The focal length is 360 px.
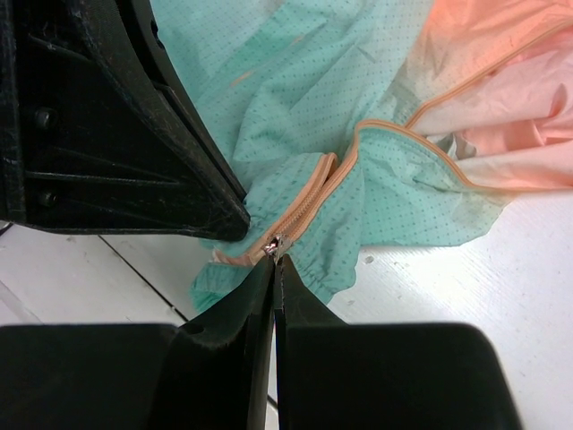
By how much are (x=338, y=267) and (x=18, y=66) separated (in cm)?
14.2

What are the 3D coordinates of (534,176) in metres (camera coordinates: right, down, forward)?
(0.249, -0.041, 0.353)

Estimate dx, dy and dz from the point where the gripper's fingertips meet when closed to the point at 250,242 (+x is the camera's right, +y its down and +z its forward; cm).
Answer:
(-1.2, -0.8, 0.7)

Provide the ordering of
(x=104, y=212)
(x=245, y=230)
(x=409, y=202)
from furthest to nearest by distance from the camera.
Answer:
(x=409, y=202)
(x=245, y=230)
(x=104, y=212)

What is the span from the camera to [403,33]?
0.323m

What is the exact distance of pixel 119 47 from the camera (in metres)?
0.096

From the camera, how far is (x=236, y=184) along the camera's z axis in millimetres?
151

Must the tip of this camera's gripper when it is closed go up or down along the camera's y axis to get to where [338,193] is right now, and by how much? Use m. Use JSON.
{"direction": "up", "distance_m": 0.032}

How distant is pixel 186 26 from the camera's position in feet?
1.195

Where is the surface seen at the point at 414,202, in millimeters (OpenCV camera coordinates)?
(112, -14, 312)

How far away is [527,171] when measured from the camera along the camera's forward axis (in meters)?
0.348

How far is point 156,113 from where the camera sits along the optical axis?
0.108 m

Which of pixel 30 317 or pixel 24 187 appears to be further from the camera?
pixel 30 317

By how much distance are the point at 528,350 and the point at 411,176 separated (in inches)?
8.25

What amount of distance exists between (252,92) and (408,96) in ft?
0.485

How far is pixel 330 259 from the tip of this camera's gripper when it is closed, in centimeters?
3.7

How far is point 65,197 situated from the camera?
0.412 feet

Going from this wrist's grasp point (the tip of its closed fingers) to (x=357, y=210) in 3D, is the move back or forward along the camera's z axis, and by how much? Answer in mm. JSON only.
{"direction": "forward", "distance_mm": 51}

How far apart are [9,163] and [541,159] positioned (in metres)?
0.407

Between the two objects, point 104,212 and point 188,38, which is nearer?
point 104,212

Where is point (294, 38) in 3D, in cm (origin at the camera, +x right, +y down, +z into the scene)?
(0.6, -17.5, 34.5)

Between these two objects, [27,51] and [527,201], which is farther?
[527,201]

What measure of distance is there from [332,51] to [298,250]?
0.221 meters

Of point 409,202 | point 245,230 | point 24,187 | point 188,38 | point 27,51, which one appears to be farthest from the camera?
point 188,38

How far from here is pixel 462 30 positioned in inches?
13.82

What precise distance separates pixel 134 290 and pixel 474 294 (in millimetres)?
333

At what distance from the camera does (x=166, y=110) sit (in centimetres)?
11.4
